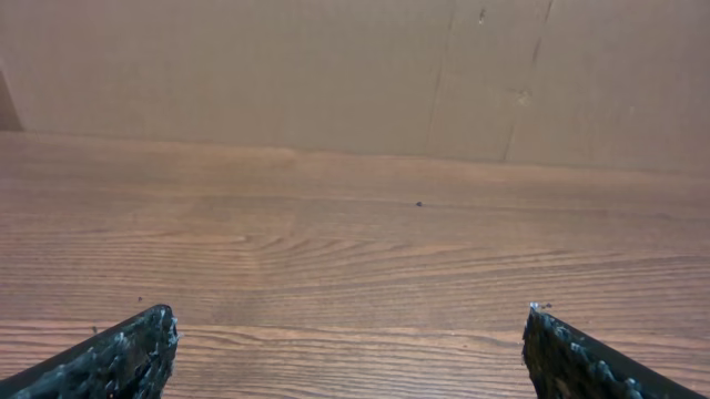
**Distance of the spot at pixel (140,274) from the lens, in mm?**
Approximately 332 mm

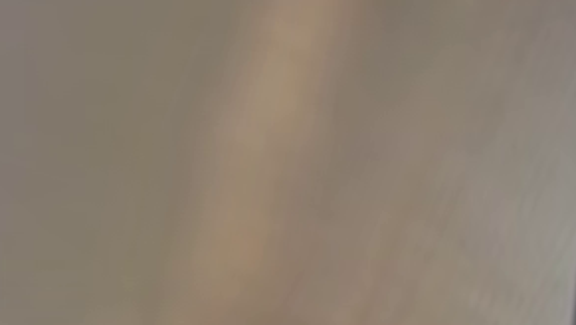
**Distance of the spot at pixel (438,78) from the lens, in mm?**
Approximately 271 mm

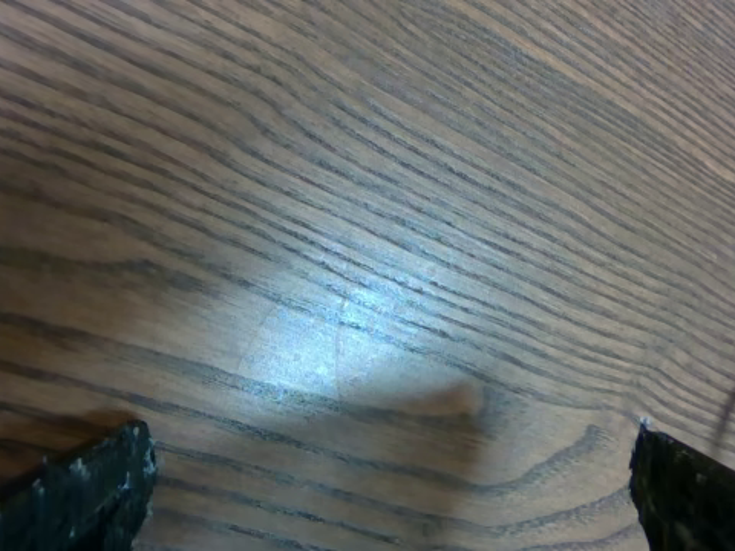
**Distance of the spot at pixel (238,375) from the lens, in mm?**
Approximately 109 mm

